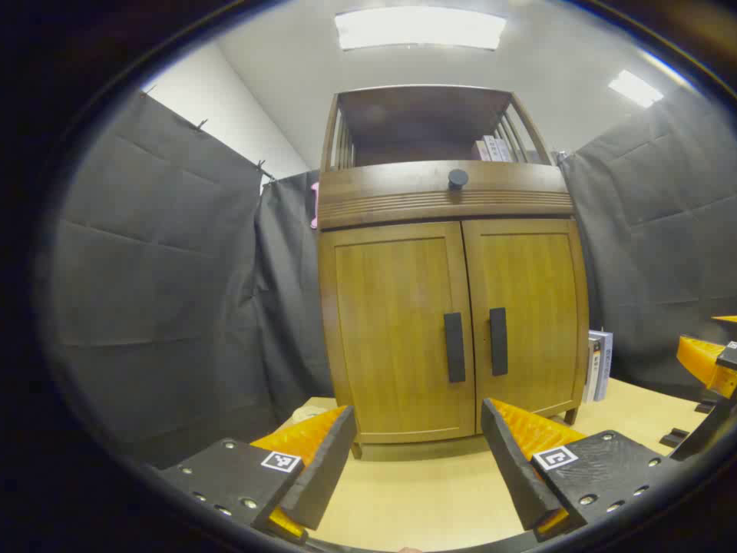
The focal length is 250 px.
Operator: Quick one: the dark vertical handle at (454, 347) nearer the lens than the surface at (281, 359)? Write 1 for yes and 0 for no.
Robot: 1
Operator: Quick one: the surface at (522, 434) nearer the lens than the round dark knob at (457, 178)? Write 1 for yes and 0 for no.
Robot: 1
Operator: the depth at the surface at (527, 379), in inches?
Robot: 11.8 inches
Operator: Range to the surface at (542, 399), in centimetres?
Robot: 28.8 centimetres
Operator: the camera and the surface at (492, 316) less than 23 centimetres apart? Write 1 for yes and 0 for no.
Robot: 0
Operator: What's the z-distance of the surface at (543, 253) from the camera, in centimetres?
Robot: 31.1 centimetres
